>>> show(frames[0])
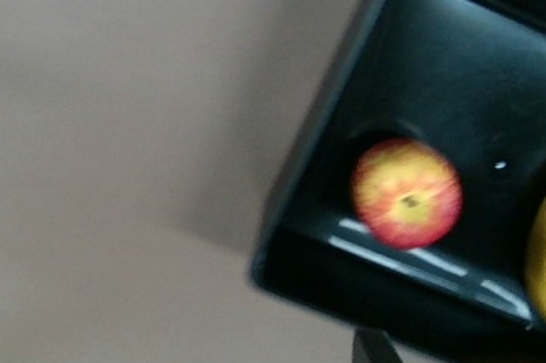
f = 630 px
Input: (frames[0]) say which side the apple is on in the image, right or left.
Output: Right
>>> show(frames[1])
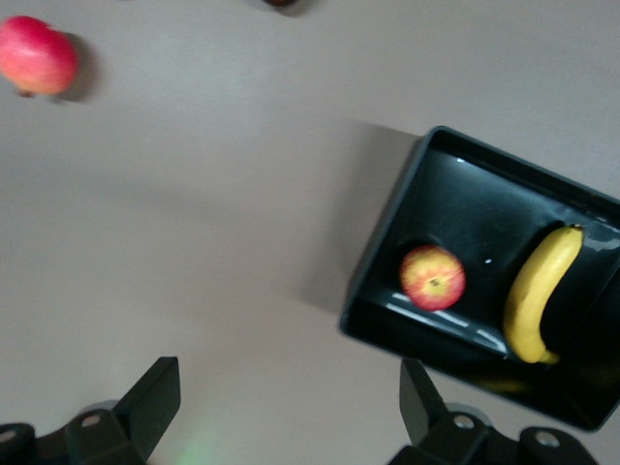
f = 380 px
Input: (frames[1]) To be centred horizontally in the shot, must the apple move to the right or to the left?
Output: Left
